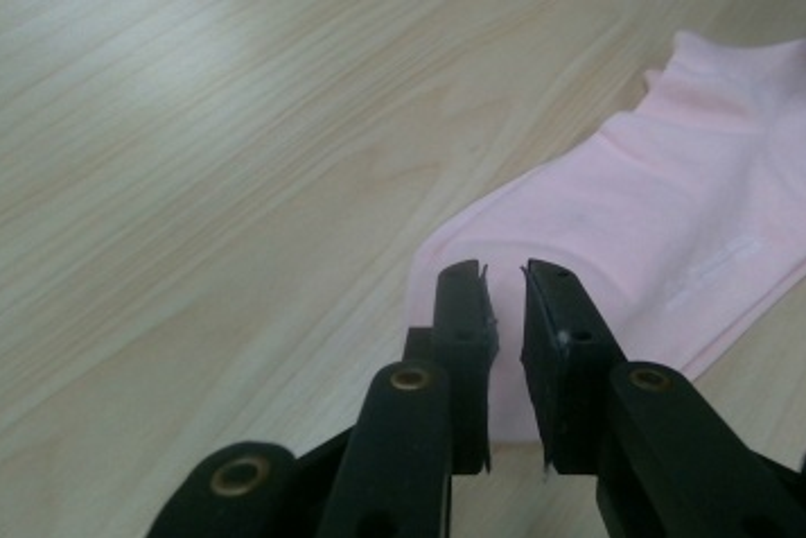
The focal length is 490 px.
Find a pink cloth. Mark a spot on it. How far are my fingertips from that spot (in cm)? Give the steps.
Where the fingertips would meet: pixel (498, 304), depth ~ 11.4 cm
Pink cloth: pixel (725, 184), depth ~ 15.7 cm
Forward = object depth - fingertip depth = 15.7 - 11.4 = 4.3 cm
Right of the fingertips ~ 7.7 cm
Down from the fingertips ~ -3.6 cm
Distance = sqrt(forward**2 + right**2 + down**2) = sqrt(4.3**2 + 7.7**2 + (-3.6)**2) = 9.5 cm
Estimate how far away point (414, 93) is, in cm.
18.4
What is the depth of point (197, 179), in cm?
16.2
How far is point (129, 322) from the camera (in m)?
0.141
